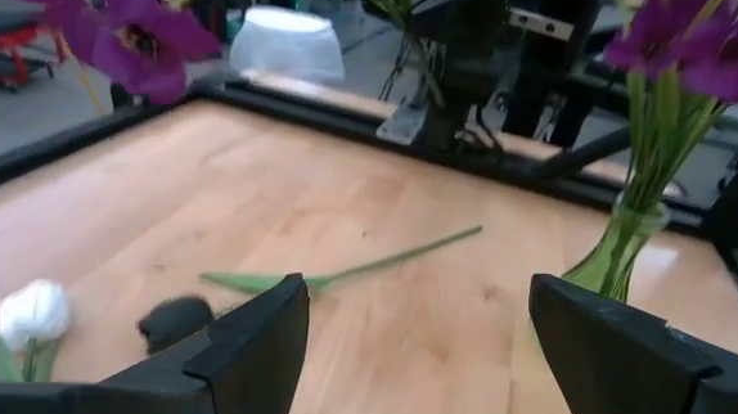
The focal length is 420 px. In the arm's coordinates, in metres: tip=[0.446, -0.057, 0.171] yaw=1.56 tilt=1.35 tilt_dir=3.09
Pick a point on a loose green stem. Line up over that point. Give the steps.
Loose green stem: pixel (351, 270)
Going straight down, the gripper lands: below the image
Offset right in the image ≈ -0.009 m
Offset up in the image ≈ 0.208 m
Image right, in the arm's axes = (cos(yaw), sin(yaw)) = (cos(1.56), sin(1.56)) = (0.011, 1.000)
Image up, in the arm's axes = (-sin(yaw), cos(yaw)) = (-1.000, 0.011)
Move = offset right · image right + offset up · image up = -0.009 · (0.011, 1.000) + 0.208 · (-1.000, 0.011) = (-0.208, -0.007) m
Target = tip + move = (0.446, -0.057) + (-0.208, -0.007) = (0.238, -0.064) m
Length of the move = √((-0.208)² + (-0.007)²) = 0.208 m
Lined up to begin with (within 0.02 m)? 0.208 ≥ 0.02, so no
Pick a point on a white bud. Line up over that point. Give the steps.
White bud: pixel (30, 311)
Going straight down, the gripper lands: below the image
Offset right in the image ≈ -0.205 m
Offset up in the image ≈ 0.103 m
Image right, in the arm's axes = (cos(yaw), sin(yaw)) = (cos(1.56), sin(1.56)) = (0.011, 1.000)
Image up, in the arm's axes = (-sin(yaw), cos(yaw)) = (-1.000, 0.011)
Move = offset right · image right + offset up · image up = -0.205 · (0.011, 1.000) + 0.103 · (-1.000, 0.011) = (-0.105, -0.204) m
Target = tip + move = (0.446, -0.057) + (-0.105, -0.204) = (0.341, -0.261) m
Length of the move = √((-0.105)² + (-0.204)²) = 0.229 m
Lined up to begin with (within 0.02 m)? 0.229 ≥ 0.02, so no
